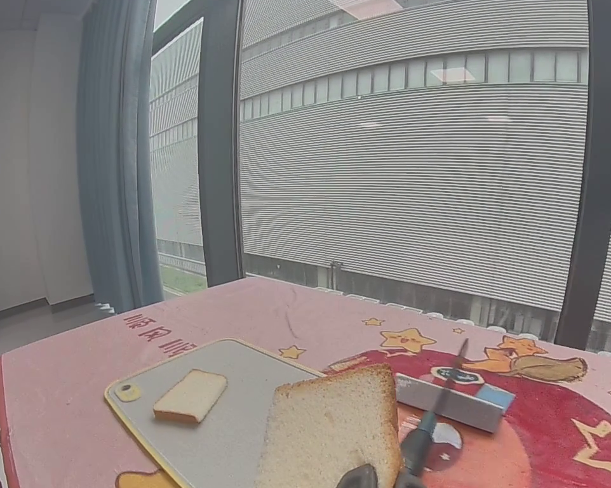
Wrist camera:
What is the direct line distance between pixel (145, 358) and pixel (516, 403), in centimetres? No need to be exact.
Approximately 49 centimeters.
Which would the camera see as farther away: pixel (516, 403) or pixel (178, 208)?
Pixel (178, 208).
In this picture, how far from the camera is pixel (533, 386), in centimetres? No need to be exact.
Approximately 30 centimeters.
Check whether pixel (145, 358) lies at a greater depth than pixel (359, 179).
Nope.
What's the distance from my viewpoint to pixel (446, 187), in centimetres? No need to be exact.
Approximately 93 centimeters.
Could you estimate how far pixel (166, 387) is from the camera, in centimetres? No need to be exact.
Approximately 36 centimeters.
